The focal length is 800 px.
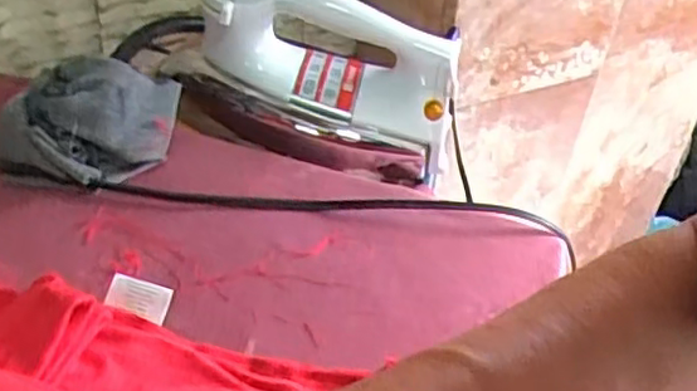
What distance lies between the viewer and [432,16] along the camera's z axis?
0.73 metres

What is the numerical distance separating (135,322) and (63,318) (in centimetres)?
4.2

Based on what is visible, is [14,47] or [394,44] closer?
[394,44]

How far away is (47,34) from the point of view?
26.63 inches

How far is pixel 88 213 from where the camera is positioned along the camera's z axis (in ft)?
1.64

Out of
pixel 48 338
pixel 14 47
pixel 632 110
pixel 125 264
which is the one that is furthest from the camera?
pixel 632 110

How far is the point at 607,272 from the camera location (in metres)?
0.34

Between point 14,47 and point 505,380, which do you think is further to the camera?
point 14,47

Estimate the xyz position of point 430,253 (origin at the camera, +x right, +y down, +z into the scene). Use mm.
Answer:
(55, 39, 534)

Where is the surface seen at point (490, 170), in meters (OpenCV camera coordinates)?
(0.152, -0.027, 0.853)

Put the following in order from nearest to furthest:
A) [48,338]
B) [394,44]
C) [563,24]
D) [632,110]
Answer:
[48,338]
[394,44]
[563,24]
[632,110]

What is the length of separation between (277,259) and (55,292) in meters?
0.15

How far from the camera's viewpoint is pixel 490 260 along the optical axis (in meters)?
0.54

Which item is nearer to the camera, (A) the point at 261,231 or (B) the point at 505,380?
(B) the point at 505,380

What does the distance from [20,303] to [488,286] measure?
0.931 feet

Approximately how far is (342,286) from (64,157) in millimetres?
189

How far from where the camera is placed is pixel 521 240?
0.56 m

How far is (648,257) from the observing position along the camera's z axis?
349 millimetres

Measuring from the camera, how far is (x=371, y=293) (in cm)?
49.7

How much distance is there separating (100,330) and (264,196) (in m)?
0.18

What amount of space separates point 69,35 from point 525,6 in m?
0.40

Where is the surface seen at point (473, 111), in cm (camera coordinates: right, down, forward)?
(11.9, -8.0, 75.5)

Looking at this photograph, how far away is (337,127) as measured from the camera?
1.954 ft
